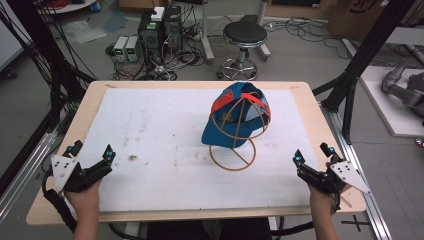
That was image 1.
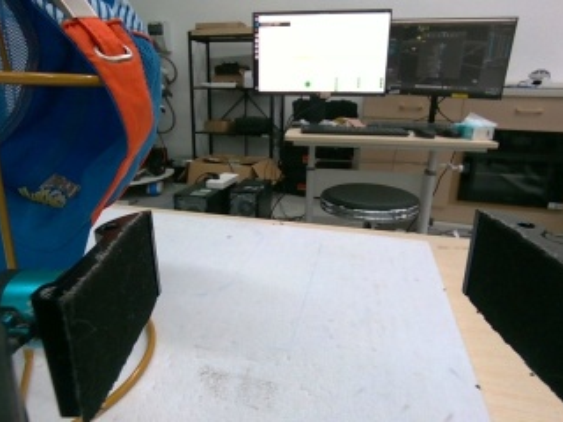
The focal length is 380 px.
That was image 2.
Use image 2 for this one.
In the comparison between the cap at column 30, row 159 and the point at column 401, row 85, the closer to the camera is the cap at column 30, row 159.
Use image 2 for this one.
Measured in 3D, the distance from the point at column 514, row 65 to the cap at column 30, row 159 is 3.25 m.
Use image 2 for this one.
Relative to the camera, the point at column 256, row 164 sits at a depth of 2.84 m.
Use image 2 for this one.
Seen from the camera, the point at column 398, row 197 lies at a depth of 1.25 m.
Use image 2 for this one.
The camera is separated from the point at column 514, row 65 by 2.76 m.
